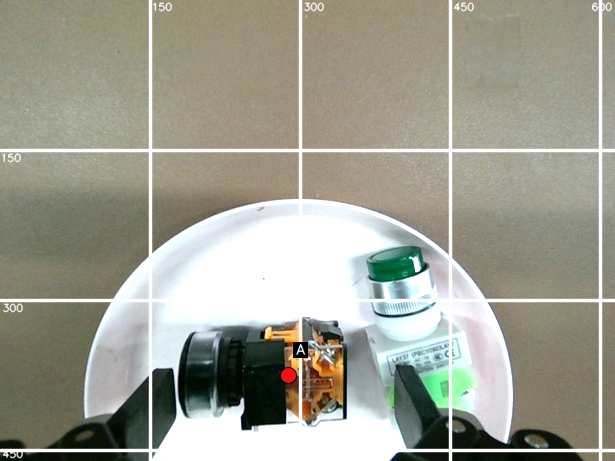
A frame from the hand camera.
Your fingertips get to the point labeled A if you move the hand 2 millimeters right, 7 millimeters up and 14 millimeters back.
